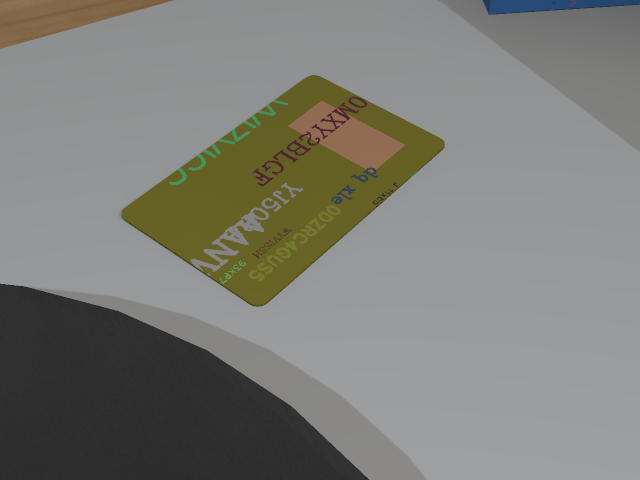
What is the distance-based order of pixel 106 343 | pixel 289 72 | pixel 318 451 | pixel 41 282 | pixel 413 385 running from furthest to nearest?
1. pixel 289 72
2. pixel 41 282
3. pixel 413 385
4. pixel 106 343
5. pixel 318 451

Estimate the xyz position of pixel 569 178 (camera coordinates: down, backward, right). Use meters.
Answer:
(-0.018, -0.297, 0.073)

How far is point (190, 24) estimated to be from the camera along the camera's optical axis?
0.349m

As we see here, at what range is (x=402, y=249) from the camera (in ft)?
0.905

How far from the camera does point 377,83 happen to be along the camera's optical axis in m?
0.327

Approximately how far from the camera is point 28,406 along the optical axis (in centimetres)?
21.0

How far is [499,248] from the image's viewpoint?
27.7 cm

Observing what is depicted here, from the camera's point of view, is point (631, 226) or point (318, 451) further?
point (631, 226)

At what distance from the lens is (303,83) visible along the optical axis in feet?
1.068

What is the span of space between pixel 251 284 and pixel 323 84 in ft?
0.289

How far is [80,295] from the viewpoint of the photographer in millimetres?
263

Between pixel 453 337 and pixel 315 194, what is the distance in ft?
0.204

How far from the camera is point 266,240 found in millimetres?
277

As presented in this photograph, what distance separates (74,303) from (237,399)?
0.040 m

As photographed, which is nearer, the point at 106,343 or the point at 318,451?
the point at 318,451

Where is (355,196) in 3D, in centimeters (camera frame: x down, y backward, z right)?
(-1.2, -28.9, 1.0)

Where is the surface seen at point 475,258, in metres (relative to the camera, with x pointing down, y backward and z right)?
(0.005, -0.274, 0.042)

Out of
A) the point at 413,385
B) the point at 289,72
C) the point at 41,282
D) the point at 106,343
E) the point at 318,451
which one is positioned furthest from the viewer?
the point at 289,72

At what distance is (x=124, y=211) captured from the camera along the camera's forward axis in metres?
0.284

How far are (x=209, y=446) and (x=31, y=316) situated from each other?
0.045 meters

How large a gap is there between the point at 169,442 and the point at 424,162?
0.133 meters

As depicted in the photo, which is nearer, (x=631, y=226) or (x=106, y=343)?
(x=106, y=343)
